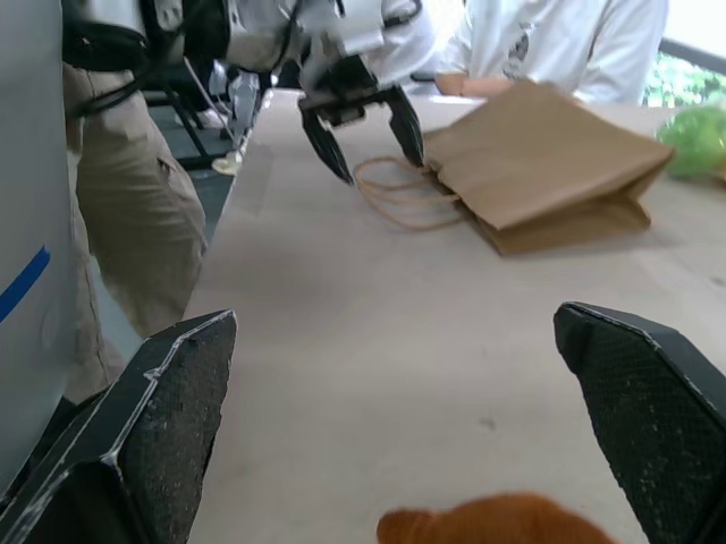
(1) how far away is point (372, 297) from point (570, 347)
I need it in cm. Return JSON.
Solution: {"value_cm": 20}
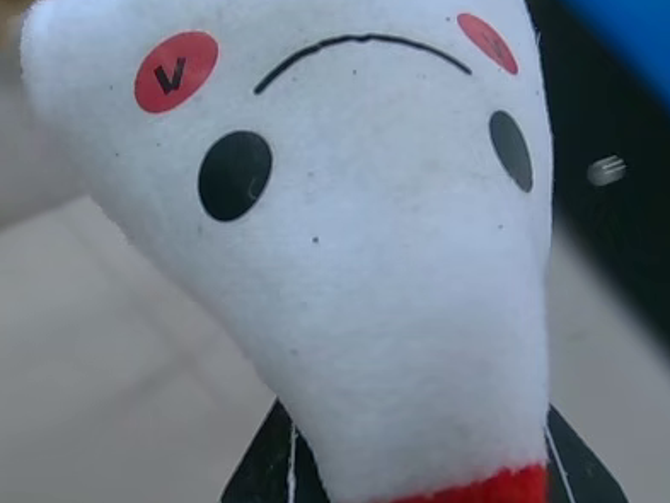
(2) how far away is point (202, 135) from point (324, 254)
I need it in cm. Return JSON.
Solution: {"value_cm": 2}
